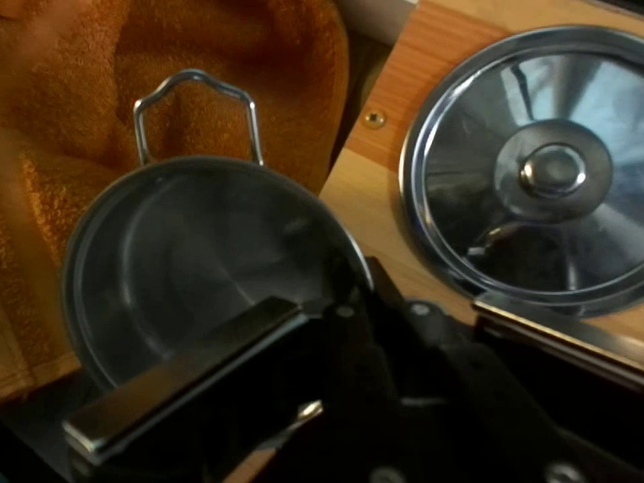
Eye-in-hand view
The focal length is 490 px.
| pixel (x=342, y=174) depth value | 0.195 meters |
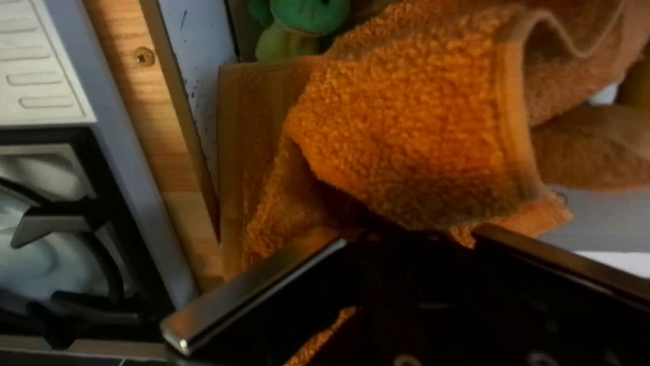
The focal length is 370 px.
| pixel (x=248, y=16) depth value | 0.212 meters |
